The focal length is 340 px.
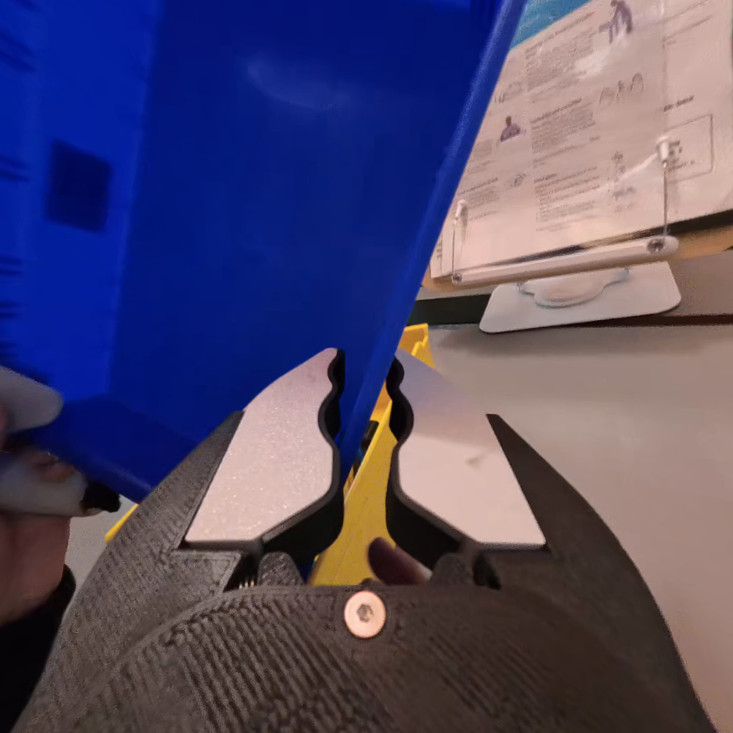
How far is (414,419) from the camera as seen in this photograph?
92 millimetres

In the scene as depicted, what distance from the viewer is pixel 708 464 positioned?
243 mm

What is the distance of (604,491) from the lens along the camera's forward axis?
0.839 feet

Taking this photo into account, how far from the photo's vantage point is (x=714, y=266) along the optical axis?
0.421m

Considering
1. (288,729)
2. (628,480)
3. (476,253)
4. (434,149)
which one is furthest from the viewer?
(476,253)

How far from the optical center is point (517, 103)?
37.9 cm

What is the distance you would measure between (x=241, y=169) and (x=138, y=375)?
14.4 cm

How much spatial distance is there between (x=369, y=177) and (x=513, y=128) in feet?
1.020

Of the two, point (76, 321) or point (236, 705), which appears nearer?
point (236, 705)

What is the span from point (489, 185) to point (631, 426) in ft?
0.978

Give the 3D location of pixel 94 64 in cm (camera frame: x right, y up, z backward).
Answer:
(-13.9, 15.4, -17.9)

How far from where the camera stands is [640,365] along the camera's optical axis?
34.2 cm

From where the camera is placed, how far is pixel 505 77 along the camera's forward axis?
38.2cm

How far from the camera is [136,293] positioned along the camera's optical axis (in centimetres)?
21.8

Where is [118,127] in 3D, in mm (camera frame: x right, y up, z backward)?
(-139, 133, -194)

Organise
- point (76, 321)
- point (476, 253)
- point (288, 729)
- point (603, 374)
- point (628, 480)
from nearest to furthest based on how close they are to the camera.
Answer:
point (288, 729)
point (76, 321)
point (628, 480)
point (603, 374)
point (476, 253)

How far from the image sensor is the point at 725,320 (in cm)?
34.7

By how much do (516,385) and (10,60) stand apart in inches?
16.94

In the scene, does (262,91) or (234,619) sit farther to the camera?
(262,91)

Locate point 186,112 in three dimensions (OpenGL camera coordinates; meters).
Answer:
(-0.101, 0.142, -0.195)

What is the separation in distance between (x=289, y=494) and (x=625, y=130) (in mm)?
437

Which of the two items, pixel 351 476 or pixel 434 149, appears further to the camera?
pixel 351 476

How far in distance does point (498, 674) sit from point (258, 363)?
0.601 ft
